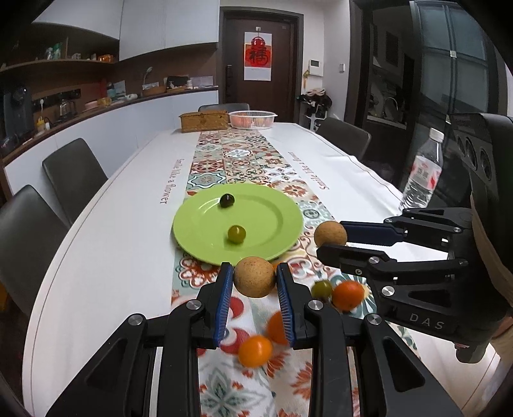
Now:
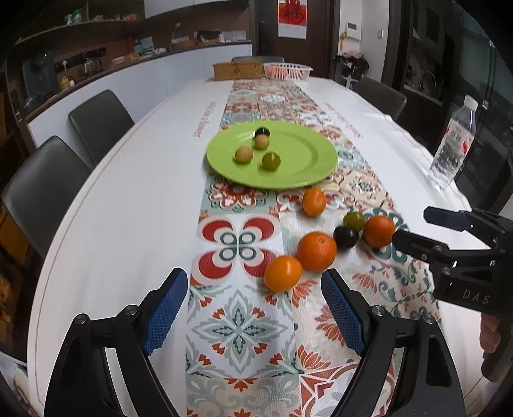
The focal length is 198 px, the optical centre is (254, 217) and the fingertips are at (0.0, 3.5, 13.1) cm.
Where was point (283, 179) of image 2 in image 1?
[250, 252]
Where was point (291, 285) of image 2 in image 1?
[264, 362]
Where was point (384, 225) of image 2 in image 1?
[352, 290]
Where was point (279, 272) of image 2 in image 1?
[251, 352]
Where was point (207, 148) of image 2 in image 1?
[174, 221]
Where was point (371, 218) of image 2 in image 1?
[339, 285]
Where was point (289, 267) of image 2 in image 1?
[260, 346]
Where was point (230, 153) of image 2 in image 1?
[196, 225]
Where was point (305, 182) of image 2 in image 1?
[271, 256]
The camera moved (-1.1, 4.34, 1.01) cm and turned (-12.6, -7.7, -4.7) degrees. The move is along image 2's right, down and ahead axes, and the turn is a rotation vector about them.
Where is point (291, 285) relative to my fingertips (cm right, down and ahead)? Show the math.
In image 1: (264, 362)
Lens distortion: too large to triangulate
Depth by eye: about 16.7 cm
Right of the camera: about 3.3 cm
Down from the camera: about 6.1 cm
From the fingertips = (right, down, depth) - fingertips = (3.3, 6.1, 16.7) - (0.0, 3.5, 13.1) = (3.3, 2.6, 3.6) cm
If I closed now, would that point be between the fingertips? no
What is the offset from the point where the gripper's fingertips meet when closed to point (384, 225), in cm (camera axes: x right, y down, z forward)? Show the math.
In image 1: (352, 290)
Lens distortion: too large to triangulate
Depth by eye: about 18.3 cm
Right of the camera: about 14.3 cm
Down from the camera: about 0.9 cm
From the fingertips = (right, down, depth) - fingertips = (14.3, 0.9, 18.3) - (0.0, 3.5, 13.1) = (14.3, -2.6, 5.2) cm
If I closed now, would that point be between the fingertips? no
